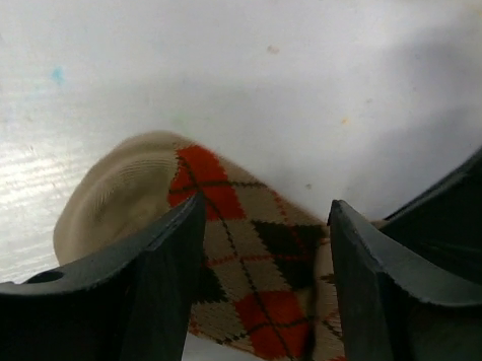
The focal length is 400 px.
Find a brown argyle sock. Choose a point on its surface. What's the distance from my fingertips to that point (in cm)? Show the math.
Where the fingertips would meet: pixel (266, 207), depth ≈ 14.9 cm
Brown argyle sock: pixel (267, 304), depth ≈ 18.6 cm
Forward = object depth - fingertip depth = 18.6 - 14.9 = 3.7 cm
Right of the fingertips ≈ -0.1 cm
Down from the fingertips ≈ 5.0 cm
Straight-line distance = sqrt(forward^2 + right^2 + down^2) = sqrt(3.7^2 + (-0.1)^2 + 5.0^2) = 6.2 cm
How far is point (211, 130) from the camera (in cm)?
19.7
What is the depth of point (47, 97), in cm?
17.1
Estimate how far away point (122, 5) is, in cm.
18.6
